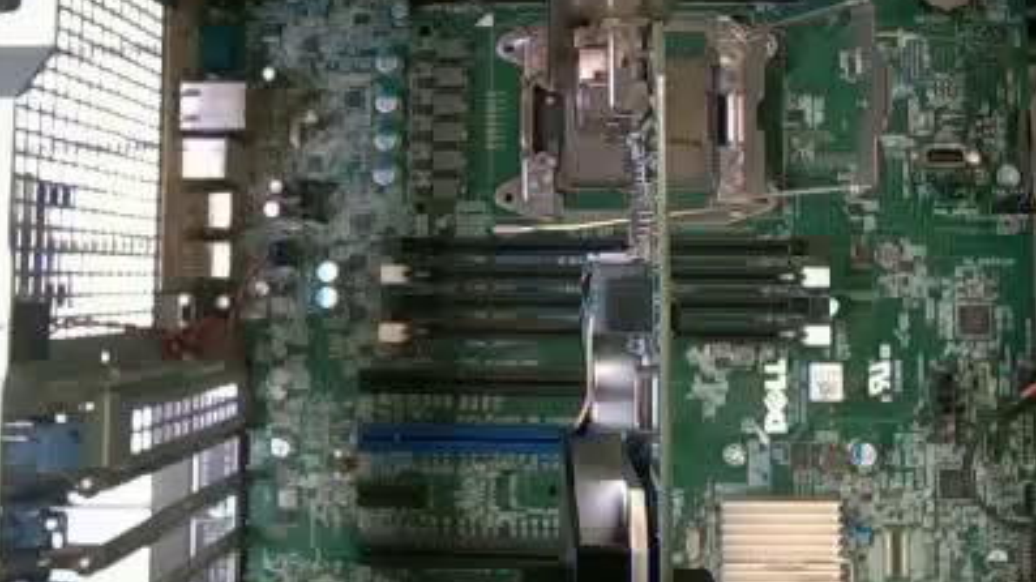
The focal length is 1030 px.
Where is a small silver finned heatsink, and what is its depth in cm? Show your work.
Pixel: (778, 565)
Endpoints: (721, 566), (844, 566)
Apparent size = 844 - 721 = 123 px
Real size: about 4.2 cm
Depth = focal length * real size / apparent size = 1030 * 4.2 / 123 = 35.2 cm
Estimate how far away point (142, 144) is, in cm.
33.6
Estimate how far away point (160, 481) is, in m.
0.306
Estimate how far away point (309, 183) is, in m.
0.381
